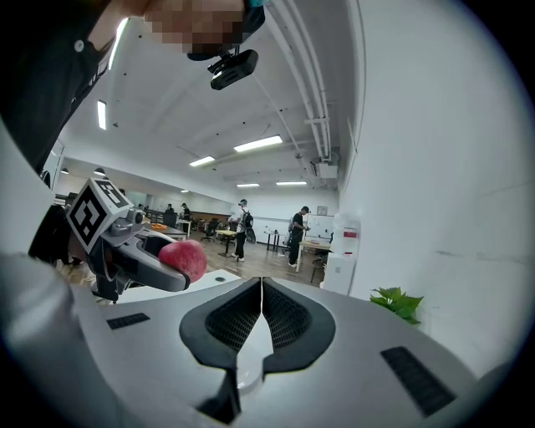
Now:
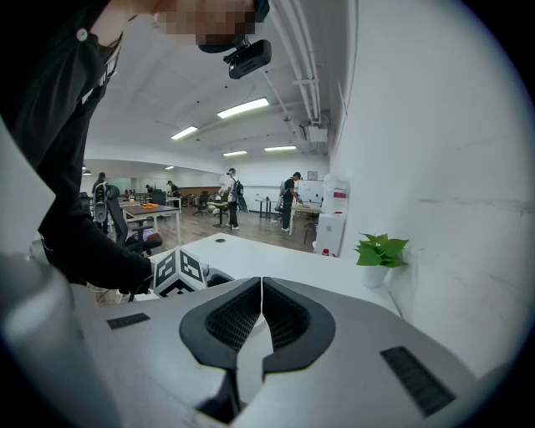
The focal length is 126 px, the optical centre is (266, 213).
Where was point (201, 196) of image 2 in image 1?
[210, 223]
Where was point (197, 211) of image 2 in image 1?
[205, 236]
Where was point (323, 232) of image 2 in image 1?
[332, 274]
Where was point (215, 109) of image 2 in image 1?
[232, 142]
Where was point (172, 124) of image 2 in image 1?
[192, 151]
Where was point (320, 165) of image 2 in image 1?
[330, 201]
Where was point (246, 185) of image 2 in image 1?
[255, 217]
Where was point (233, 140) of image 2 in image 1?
[247, 173]
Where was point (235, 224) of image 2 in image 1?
[241, 255]
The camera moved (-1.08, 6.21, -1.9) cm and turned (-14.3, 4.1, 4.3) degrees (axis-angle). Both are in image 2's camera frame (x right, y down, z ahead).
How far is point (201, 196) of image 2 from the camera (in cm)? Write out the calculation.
In image 1: (210, 223)
Lens distortion: small
With the camera's turn undone = (210, 223) rotated by (14.3, -4.1, -4.3) degrees = (198, 196)
Shift in x = 198 - 201 = -3 px, too small to triangulate
Depth by eye: about 478.7 cm
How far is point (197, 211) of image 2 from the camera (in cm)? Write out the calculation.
In image 1: (205, 236)
Lens distortion: small
With the camera's turn undone = (205, 236) rotated by (14.3, -4.1, -4.3) degrees = (195, 209)
Shift in x = 195 - 197 = -2 px, too small to triangulate
Depth by eye: about 530.5 cm
